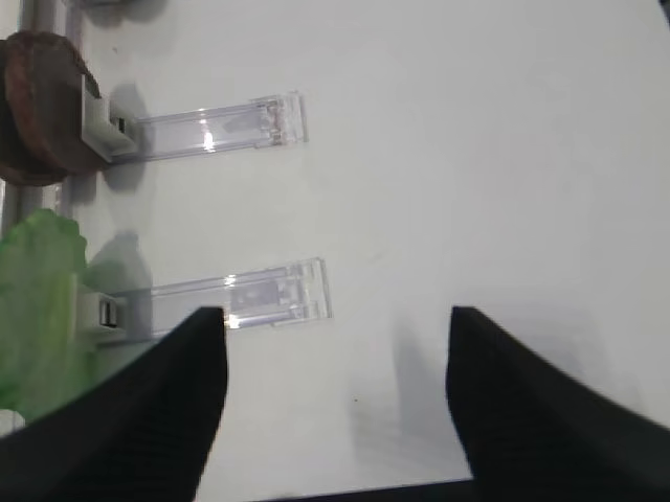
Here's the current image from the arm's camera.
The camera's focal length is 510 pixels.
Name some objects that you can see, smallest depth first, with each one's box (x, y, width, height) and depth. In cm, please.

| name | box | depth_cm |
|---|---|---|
| green plastic object | [0, 209, 94, 214] | 25.6 |
| brown round object | [4, 31, 103, 143] | 29.3 |
| brown round object | [0, 40, 67, 146] | 30.0 |
| clear plastic strip | [112, 258, 220, 85] | 32.5 |
| clear plastic strip | [112, 92, 194, 72] | 36.5 |

